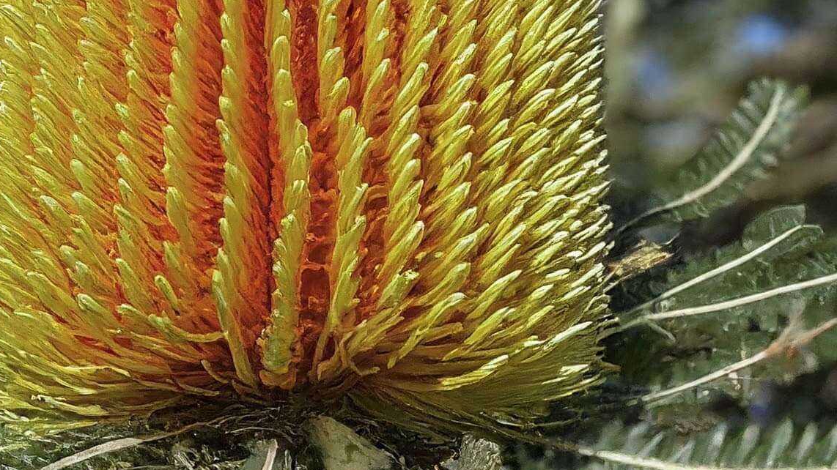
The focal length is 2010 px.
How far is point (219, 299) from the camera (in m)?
0.232
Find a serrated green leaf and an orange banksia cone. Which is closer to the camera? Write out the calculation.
Serrated green leaf: at (732, 157), depth ≈ 30.2 cm
Orange banksia cone: at (274, 1), depth ≈ 23.4 cm
Compare the depths: 23.4 < 30.2
Answer: orange banksia cone
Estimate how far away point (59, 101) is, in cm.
24.1
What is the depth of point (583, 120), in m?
0.250
